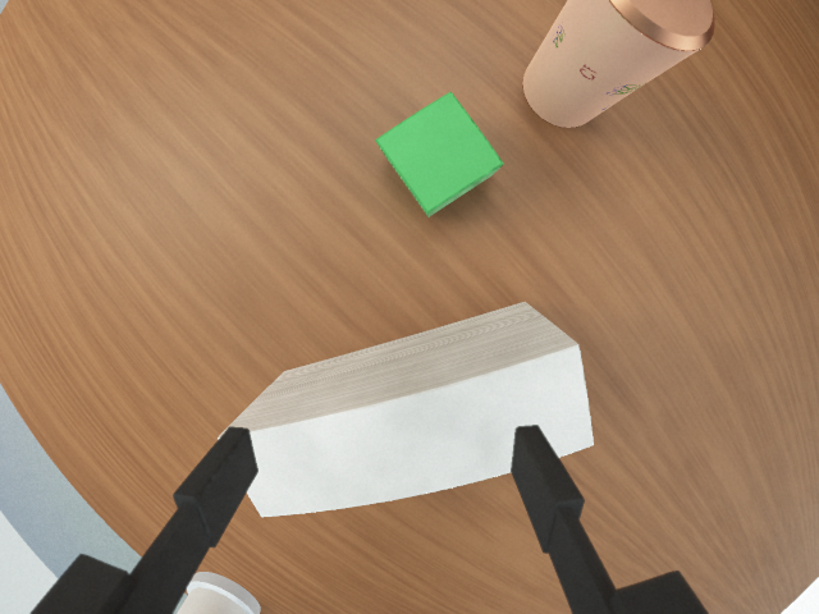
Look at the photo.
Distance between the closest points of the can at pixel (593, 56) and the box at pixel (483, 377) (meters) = 0.116
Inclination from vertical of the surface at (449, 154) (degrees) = 90
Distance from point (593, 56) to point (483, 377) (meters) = 0.142
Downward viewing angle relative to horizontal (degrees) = 78
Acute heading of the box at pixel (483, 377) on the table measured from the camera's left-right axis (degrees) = 18
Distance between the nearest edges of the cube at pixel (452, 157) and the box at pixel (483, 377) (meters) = 0.068
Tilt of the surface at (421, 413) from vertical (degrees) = 90
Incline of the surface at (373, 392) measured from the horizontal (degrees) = 90
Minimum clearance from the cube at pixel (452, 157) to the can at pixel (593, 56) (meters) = 0.048
